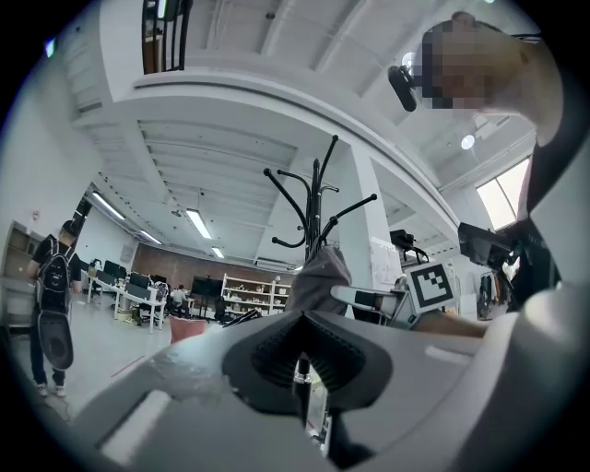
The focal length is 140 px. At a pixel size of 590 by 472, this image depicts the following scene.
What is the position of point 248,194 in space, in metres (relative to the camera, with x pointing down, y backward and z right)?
(-0.667, -1.991, -0.744)

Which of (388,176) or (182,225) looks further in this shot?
(182,225)

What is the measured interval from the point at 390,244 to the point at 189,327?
2.83m

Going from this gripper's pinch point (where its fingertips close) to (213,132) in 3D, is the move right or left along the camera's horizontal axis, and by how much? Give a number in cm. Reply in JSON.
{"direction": "left", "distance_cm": 87.9}

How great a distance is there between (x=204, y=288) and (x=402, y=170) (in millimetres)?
5406

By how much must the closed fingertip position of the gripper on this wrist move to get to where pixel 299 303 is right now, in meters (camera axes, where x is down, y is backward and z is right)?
(0.075, -0.146, -0.005)

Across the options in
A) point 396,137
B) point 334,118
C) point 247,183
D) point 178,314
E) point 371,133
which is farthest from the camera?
point 178,314

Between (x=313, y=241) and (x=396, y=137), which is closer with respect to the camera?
(x=313, y=241)

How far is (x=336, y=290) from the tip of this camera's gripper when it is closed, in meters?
0.14

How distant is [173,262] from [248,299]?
273.3cm

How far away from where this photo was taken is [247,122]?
0.85 m

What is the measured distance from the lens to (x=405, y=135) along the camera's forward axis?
2682 mm

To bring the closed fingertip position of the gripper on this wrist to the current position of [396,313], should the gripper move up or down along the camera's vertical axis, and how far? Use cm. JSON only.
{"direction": "down", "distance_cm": 5.7}

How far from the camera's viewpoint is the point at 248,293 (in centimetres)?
405.2

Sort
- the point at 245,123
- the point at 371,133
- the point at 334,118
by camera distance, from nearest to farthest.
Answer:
the point at 245,123, the point at 334,118, the point at 371,133

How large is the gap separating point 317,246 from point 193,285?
190.98 inches

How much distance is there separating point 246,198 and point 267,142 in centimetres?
103.4

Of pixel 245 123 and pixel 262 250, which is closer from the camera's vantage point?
pixel 245 123

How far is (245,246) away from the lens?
3846 mm

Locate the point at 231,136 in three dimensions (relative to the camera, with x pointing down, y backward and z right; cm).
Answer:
(-104.9, -117.6, -68.0)

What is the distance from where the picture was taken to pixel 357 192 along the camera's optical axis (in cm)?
82.4

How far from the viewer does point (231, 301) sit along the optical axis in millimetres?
3856

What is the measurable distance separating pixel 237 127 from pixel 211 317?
198.72 inches

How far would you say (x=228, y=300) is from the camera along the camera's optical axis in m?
3.78

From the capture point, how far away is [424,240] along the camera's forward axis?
9.669ft

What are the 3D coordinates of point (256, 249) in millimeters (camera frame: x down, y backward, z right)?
(329, -3902, -1174)

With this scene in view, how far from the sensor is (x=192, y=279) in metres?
3.65
